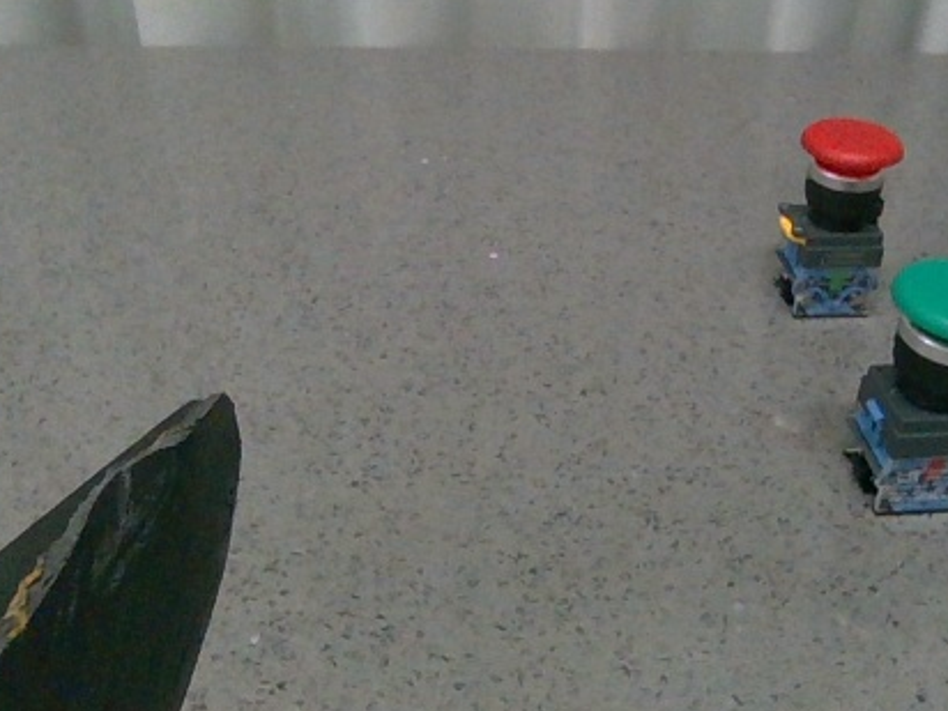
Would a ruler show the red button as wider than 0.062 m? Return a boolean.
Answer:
False
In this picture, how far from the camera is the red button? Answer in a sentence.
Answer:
I'd say 0.35 m.
